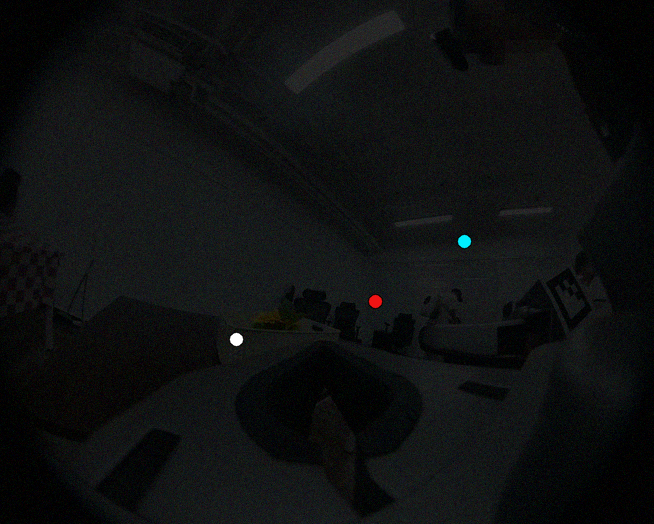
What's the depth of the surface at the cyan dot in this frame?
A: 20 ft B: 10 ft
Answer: B
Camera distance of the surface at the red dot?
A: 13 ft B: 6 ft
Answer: A
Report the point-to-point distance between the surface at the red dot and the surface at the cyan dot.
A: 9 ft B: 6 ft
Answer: A
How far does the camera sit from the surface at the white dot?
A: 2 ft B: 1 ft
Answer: B
